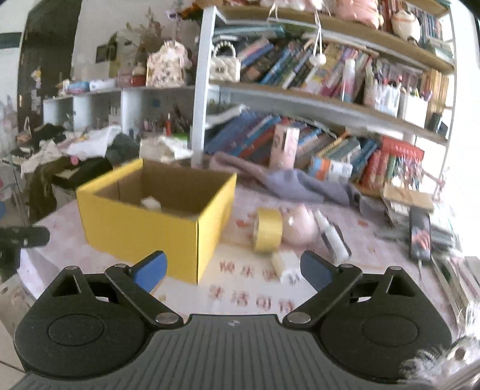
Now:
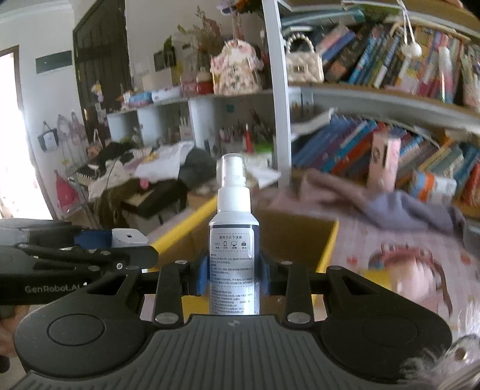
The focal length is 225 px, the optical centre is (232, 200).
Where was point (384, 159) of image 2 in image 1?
[283, 143]
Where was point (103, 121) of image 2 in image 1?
[36, 109]
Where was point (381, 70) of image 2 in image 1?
[290, 75]
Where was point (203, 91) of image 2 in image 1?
[136, 84]
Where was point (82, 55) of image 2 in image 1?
[29, 40]
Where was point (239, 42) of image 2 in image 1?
[176, 43]
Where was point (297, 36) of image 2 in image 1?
[224, 43]
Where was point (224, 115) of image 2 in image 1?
[150, 109]
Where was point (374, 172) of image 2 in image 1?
[275, 155]
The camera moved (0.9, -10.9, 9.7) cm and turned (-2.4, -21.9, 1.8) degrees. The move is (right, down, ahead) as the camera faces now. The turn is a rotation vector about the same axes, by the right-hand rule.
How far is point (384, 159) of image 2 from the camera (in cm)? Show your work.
Match in image 1: (283, 143)
Lens distortion: too large to triangulate
Estimated depth ≈ 47.2 cm
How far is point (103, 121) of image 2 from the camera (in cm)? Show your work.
Match in image 1: (36, 109)
Lens distortion: too large to triangulate
Estimated depth ≈ 175.0 cm
